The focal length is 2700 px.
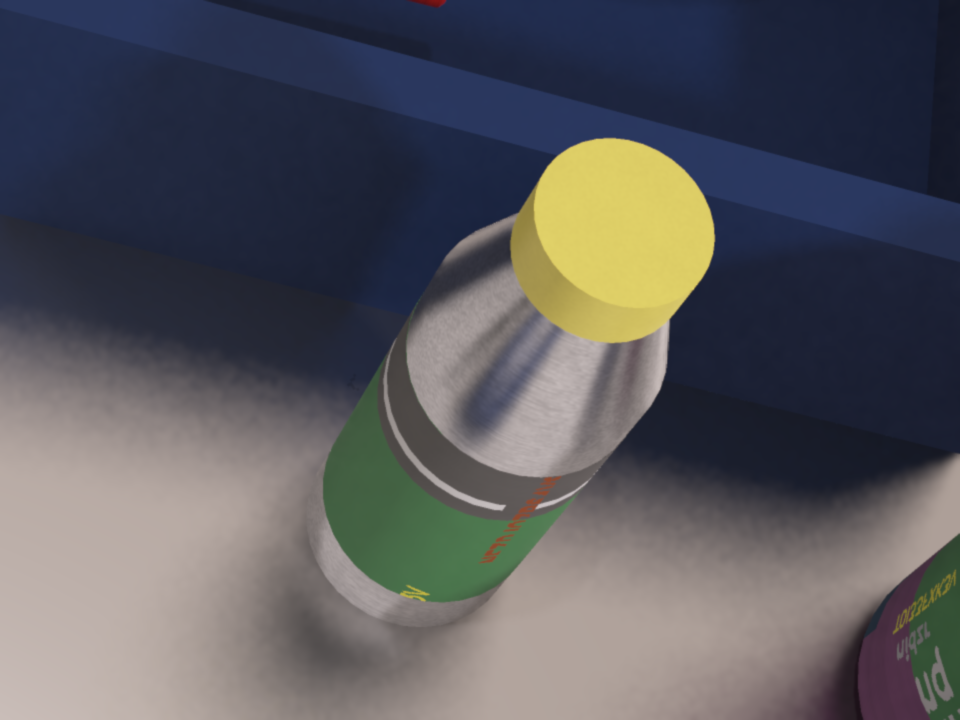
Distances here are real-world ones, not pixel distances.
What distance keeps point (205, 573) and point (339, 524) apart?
0.030 m

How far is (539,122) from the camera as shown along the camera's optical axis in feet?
1.638

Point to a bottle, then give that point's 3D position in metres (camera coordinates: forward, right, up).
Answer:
[510,385], at (0.443, 0.005, -0.004)

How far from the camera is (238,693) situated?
0.517 metres

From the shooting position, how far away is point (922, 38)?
2.051ft

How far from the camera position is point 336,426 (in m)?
0.546

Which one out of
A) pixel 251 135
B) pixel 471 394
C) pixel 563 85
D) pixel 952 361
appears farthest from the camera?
pixel 563 85

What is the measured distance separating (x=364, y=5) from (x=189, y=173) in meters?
0.083

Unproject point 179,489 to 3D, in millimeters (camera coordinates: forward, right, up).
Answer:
(531, -59, -25)

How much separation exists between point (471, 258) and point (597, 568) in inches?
4.68

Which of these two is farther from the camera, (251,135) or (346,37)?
(346,37)

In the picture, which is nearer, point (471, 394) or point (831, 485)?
point (471, 394)

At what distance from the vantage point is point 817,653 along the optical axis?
555mm

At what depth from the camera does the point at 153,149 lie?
514 mm

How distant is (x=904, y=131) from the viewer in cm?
61.2

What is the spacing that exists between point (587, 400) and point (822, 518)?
0.138m

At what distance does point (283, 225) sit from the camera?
1.751 feet

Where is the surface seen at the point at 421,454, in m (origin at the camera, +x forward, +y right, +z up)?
(0.471, -0.010, -0.017)
